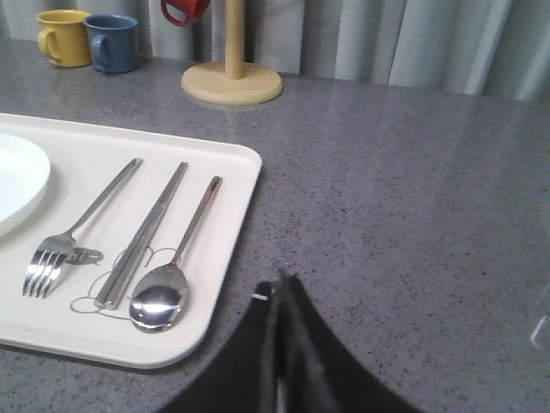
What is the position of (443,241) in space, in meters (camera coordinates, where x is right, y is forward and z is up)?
(0.148, 0.369, -0.039)

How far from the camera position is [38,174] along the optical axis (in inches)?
15.37

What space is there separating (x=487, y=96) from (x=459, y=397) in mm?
539

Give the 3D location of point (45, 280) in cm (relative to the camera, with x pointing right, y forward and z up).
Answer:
(-16.0, 30.1, -5.9)

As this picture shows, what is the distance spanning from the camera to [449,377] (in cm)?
26.4

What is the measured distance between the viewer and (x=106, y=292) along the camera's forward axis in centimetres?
29.5

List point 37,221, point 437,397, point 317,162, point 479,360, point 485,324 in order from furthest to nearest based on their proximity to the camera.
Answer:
point 317,162
point 37,221
point 485,324
point 479,360
point 437,397

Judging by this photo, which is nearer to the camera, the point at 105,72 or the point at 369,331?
the point at 369,331

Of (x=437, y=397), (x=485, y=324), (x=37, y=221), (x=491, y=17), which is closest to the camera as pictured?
(x=437, y=397)

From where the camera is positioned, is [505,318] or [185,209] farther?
[185,209]

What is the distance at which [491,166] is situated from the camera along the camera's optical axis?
0.484 meters

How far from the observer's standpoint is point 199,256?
334 millimetres

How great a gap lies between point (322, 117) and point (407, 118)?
11.8 cm

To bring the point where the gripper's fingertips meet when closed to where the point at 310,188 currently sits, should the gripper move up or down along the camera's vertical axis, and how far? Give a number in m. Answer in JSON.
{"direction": "up", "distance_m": 0.041}

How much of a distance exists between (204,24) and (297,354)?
0.698 metres

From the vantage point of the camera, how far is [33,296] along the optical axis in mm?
293

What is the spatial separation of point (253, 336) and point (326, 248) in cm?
27.4

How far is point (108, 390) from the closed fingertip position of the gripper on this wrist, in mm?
177

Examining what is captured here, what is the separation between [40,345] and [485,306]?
298 mm

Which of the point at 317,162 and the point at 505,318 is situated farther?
the point at 317,162

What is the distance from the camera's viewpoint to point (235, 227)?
1.178 ft

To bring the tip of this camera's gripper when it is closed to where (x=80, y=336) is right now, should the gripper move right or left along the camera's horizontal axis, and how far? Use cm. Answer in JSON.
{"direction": "left", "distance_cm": 12.4}

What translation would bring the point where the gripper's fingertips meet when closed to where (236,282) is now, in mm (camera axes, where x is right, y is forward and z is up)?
(-30, 200, -32)

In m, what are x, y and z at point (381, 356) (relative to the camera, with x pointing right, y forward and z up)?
(0.070, 0.272, -0.102)

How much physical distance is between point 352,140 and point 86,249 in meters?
0.322

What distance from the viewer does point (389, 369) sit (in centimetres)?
26.5

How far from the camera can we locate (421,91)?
0.665 meters
